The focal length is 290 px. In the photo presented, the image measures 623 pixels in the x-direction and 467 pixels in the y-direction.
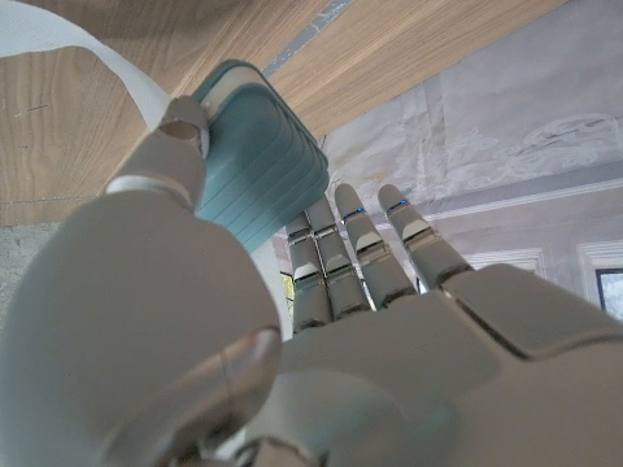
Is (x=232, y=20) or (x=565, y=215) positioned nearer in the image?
(x=232, y=20)

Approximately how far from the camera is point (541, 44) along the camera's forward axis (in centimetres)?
37.1

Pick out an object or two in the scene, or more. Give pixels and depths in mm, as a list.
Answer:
- teal case (257, 164): 122 mm

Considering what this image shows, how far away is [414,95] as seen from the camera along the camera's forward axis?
0.488m

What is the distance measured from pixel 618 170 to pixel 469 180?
0.156 m

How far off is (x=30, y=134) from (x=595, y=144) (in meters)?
0.663

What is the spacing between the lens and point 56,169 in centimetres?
45.0

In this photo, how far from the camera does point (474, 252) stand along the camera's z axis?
17.46 inches

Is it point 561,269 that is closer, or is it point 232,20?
point 232,20

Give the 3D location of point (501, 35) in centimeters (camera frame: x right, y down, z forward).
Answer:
(25.3, -24.2, 39.0)

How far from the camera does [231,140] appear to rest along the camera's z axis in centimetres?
11.3

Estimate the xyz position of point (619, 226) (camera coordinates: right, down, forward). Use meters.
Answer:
(0.360, -0.007, 0.336)

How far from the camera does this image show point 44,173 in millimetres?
454

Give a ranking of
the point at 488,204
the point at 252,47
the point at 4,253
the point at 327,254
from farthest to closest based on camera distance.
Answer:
the point at 4,253 → the point at 488,204 → the point at 252,47 → the point at 327,254

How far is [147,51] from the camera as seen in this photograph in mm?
260

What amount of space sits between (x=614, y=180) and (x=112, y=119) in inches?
23.48

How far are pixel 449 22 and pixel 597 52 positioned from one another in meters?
0.177

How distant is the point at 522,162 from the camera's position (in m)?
0.392
